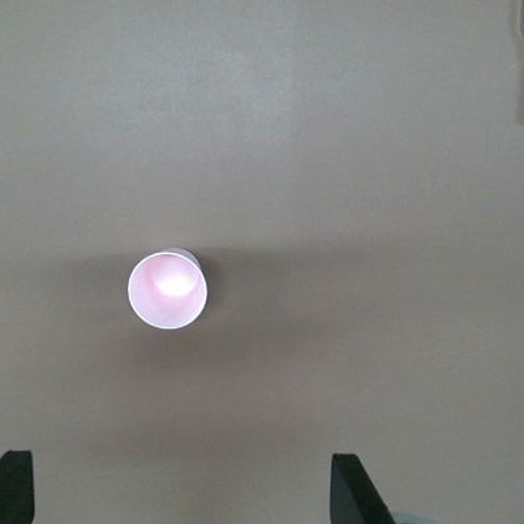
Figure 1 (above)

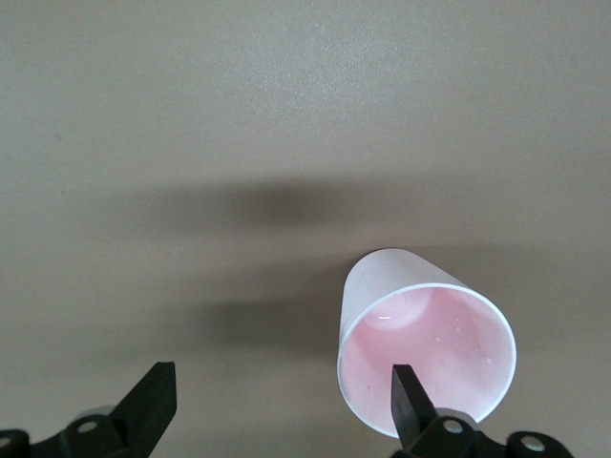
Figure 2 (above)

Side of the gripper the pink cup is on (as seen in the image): right
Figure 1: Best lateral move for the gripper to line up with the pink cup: left.
